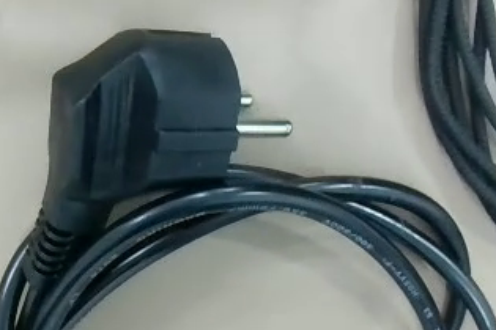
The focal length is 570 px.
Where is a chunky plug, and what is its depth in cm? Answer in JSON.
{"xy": [147, 128], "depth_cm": 11.8}
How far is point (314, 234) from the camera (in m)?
0.16
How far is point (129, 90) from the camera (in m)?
0.12
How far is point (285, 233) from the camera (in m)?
0.16
